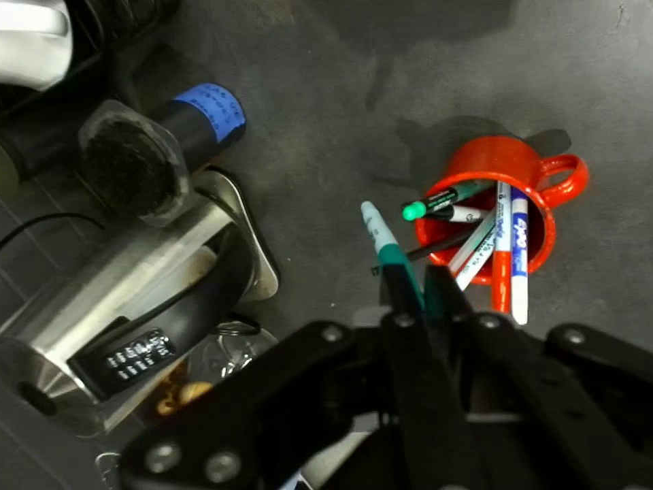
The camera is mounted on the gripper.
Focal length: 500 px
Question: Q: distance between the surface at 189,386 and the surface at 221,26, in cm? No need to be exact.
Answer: Roughly 38 cm in a straight line.

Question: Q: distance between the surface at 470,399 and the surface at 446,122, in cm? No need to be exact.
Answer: Roughly 30 cm in a straight line.

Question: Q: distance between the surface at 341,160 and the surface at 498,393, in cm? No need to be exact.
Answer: Roughly 36 cm in a straight line.

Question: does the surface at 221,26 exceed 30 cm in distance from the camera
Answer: yes

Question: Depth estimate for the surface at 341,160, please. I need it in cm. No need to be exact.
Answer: About 45 cm.

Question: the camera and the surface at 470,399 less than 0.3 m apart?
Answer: yes

